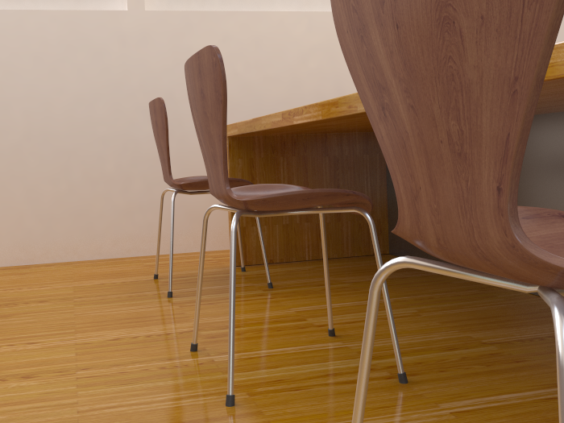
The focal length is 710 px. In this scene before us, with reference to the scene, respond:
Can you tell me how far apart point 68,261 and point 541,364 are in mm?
2447

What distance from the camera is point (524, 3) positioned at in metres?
0.46

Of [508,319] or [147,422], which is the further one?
[508,319]

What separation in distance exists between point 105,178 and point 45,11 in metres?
0.84

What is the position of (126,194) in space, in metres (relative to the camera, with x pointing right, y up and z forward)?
(-0.76, 0.08, 3.48)

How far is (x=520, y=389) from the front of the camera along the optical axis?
1.41 metres

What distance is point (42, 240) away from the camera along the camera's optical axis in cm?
338

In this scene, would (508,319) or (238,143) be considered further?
(238,143)

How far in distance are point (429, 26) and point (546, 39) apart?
0.12 meters

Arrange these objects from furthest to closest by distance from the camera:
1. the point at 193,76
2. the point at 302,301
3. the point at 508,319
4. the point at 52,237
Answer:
the point at 52,237 → the point at 302,301 → the point at 508,319 → the point at 193,76

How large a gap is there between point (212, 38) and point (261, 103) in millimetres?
411

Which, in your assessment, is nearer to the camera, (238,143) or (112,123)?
(238,143)

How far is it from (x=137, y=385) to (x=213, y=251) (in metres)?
2.09

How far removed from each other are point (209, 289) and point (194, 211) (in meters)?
1.08

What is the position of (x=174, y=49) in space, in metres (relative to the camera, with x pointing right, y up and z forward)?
(-0.53, 0.80, 3.50)

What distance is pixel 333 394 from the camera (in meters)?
1.41

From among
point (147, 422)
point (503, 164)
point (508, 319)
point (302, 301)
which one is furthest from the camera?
point (302, 301)

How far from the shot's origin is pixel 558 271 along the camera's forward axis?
0.50m

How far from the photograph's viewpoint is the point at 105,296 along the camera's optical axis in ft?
8.19

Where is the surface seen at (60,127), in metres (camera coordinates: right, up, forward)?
(-1.06, 0.40, 3.37)

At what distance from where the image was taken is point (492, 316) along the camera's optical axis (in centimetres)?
202

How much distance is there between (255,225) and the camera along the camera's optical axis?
3.08 meters

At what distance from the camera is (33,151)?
3.34 m
